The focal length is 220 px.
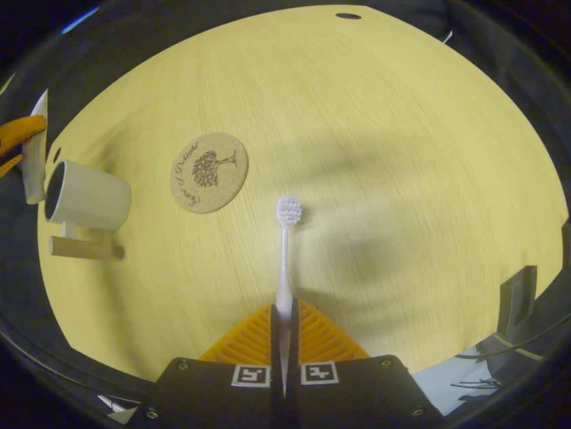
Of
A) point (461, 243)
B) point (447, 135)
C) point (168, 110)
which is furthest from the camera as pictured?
point (168, 110)

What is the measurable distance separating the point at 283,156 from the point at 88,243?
0.264 meters

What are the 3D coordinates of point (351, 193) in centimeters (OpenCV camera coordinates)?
(6.1, -2.3, 19.9)

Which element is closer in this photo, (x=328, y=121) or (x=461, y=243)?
(x=461, y=243)

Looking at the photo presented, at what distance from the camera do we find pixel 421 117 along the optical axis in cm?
19.8

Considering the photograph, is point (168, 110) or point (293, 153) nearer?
point (293, 153)

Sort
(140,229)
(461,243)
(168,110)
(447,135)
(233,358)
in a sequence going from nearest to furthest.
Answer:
(233,358) < (461,243) < (447,135) < (140,229) < (168,110)

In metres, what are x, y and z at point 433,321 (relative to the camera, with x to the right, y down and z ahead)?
(0.147, 0.111, 0.155)

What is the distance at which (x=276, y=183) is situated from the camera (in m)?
0.215

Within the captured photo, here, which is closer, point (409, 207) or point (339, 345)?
point (339, 345)

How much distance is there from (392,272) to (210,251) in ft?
0.578

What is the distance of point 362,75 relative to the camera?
0.741 feet

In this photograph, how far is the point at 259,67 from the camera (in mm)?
266

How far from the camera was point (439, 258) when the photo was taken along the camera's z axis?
16.9 cm

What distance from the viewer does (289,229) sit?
20.2cm

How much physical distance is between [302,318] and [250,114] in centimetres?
25.0

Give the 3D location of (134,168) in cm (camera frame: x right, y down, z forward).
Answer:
(-22.2, -8.5, 26.9)

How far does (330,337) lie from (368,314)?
0.095m

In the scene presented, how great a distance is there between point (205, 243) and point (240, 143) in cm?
12.9

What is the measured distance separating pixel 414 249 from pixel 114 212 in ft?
1.162

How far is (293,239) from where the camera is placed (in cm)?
19.9

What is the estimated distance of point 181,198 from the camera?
0.748 feet

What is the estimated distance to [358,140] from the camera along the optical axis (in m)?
0.210
